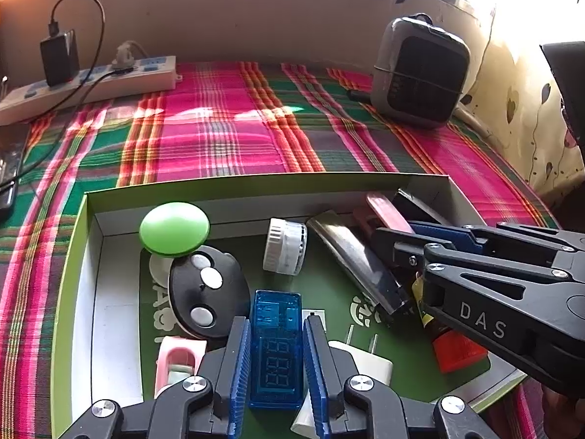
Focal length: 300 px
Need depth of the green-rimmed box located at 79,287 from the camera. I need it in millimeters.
120 millimeters

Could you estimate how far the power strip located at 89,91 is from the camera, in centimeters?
25.2 centimeters

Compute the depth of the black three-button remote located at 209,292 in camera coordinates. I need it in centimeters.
12.8 centimeters

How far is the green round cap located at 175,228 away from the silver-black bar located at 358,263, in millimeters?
98 millimeters

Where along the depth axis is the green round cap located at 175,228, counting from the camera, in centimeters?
13.4 centimeters

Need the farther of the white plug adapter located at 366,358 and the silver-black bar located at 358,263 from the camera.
The silver-black bar

